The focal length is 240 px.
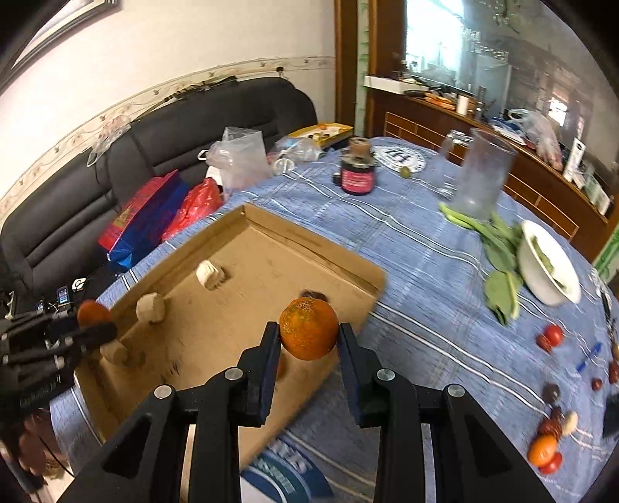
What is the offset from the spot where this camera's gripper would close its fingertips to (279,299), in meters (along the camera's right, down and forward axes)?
(-0.028, -0.002, 0.112)

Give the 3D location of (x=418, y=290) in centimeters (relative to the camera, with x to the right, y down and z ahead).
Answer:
(12.5, 2.7, 24.3)

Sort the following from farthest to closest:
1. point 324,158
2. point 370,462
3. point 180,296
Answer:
point 324,158 > point 180,296 > point 370,462

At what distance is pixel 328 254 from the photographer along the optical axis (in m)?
0.25

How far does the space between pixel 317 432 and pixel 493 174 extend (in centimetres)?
38.9

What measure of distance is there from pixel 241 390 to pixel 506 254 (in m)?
0.36

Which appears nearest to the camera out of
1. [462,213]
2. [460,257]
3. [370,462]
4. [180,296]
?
[370,462]

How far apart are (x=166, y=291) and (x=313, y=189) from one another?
263 mm

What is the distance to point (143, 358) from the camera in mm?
194

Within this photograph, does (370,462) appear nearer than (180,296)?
Yes

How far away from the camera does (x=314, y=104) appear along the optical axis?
1.22 metres

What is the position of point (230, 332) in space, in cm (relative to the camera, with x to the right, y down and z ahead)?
(-7.4, 6.4, 21.8)

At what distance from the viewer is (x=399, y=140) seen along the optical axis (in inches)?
20.38

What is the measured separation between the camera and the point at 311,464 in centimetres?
14.0

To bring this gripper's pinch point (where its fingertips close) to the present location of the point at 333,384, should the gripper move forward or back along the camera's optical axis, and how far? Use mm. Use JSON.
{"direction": "forward", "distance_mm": 58}

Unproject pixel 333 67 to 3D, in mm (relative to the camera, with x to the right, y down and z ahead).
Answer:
(180, -1323, 1156)

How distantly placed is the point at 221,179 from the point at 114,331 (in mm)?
670

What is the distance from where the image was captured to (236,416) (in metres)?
0.06

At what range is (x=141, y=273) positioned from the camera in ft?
0.85

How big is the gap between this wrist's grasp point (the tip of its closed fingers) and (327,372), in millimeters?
56

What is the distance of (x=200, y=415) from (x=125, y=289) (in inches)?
10.81

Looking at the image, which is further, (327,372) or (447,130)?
(447,130)

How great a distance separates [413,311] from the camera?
22.8 centimetres

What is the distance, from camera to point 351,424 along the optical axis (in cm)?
16.2

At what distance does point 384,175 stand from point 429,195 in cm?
9.2

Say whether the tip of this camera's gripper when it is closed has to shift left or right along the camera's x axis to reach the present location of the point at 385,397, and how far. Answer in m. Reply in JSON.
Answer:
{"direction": "right", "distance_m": 0.026}
